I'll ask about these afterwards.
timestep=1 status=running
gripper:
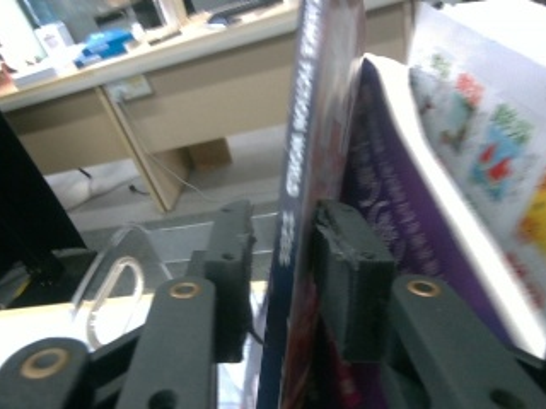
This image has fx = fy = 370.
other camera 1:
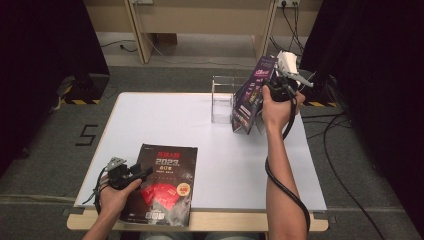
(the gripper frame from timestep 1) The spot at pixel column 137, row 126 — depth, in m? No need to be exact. 1.6 m
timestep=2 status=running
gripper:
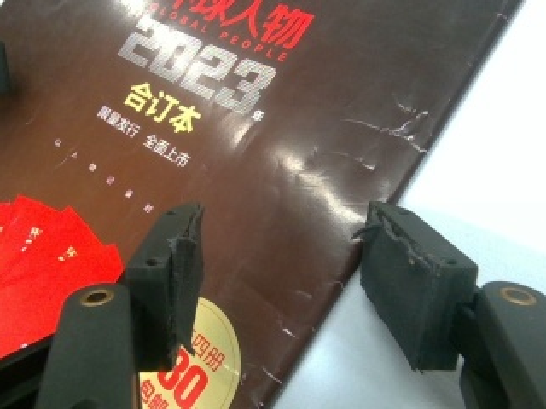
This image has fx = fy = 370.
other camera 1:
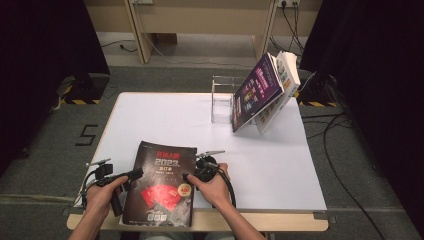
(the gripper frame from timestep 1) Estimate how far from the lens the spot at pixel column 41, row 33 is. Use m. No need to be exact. 4.2 m
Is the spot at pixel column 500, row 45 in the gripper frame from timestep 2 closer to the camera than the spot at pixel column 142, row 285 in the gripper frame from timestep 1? yes
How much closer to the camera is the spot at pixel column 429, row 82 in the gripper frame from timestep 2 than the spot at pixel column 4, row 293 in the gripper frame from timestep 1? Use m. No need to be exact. 1.4 m
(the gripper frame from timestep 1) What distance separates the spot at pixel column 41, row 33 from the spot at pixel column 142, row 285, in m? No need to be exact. 5.1 m
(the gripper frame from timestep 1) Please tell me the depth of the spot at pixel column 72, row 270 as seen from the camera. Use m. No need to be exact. 1.6 m
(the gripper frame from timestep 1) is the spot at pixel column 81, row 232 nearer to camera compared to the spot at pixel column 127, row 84 no
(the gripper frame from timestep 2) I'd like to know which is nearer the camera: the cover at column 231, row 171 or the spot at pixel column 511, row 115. the spot at pixel column 511, row 115
